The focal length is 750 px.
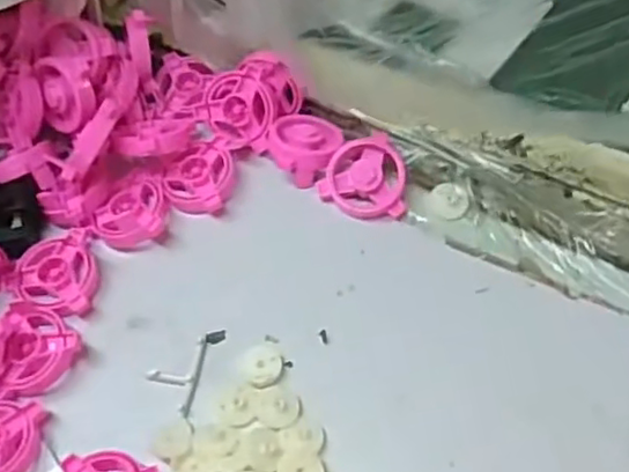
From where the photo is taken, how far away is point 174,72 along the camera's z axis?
0.524 m

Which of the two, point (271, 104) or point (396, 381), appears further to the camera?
point (271, 104)

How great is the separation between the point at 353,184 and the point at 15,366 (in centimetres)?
22.2

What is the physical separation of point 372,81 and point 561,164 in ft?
0.439

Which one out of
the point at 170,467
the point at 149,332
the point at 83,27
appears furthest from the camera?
the point at 83,27

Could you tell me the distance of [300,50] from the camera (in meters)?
0.510

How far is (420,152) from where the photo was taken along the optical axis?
0.474m

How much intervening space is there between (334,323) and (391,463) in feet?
0.279

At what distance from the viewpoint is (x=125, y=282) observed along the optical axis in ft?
1.489

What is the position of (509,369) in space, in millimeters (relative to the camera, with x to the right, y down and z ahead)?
(105, 72, 407)

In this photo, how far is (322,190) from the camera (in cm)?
46.6

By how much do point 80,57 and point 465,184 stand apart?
249mm

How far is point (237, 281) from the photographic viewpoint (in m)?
0.449

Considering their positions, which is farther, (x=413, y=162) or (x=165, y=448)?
(x=413, y=162)

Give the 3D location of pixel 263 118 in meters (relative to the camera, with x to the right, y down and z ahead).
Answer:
(-0.033, -0.076, 0.485)

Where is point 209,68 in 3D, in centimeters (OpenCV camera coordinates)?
(-7.2, -11.6, 52.0)

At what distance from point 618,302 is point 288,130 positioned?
0.732 ft

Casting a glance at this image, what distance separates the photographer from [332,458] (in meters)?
0.386

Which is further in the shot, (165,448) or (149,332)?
(149,332)

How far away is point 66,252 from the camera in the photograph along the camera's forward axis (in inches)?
17.74

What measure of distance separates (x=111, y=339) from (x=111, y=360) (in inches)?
0.51

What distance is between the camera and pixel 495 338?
417 millimetres

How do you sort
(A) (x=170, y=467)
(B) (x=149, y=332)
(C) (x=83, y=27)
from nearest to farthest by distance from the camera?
(A) (x=170, y=467)
(B) (x=149, y=332)
(C) (x=83, y=27)
